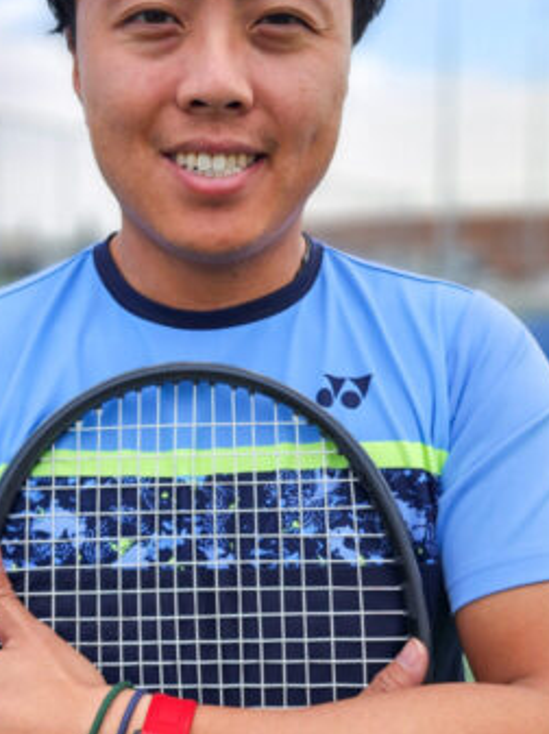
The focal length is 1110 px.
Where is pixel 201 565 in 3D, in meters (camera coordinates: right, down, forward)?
(-0.08, 0.22, 1.25)

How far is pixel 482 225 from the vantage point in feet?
96.5

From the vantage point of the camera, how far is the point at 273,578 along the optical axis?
1.25 meters

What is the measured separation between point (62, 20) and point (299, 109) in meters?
0.41

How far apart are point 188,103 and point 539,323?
896 inches

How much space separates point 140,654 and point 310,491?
0.85 feet

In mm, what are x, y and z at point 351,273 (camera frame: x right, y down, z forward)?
(98, -120, 1430)

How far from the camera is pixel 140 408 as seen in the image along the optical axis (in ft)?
4.21

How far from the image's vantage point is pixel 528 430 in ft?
4.29

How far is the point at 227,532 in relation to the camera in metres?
1.26

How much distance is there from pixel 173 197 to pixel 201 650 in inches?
19.8

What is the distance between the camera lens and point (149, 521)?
1.25 metres

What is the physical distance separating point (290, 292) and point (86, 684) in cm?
52

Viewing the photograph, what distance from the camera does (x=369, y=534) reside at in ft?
4.13

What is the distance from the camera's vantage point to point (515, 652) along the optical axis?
4.03 ft

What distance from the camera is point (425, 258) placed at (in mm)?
28695

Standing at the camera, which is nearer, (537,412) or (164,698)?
(164,698)

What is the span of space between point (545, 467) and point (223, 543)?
1.24 ft

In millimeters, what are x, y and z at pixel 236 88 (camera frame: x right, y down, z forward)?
(-41, -301, 1190)
